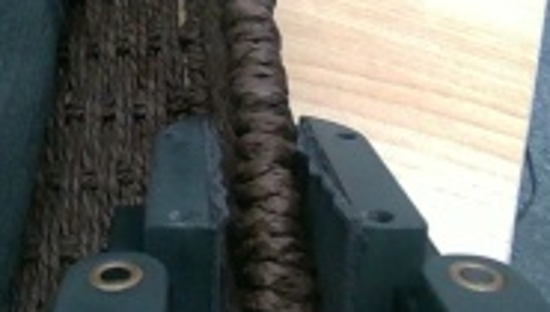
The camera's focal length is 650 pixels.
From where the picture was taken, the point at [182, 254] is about 3 in away.
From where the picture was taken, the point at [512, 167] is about 9 in away.
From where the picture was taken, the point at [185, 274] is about 3 in away.
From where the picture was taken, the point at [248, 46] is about 6 in away.
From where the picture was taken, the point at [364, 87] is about 10 in away.
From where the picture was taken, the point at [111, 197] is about 7 in away.
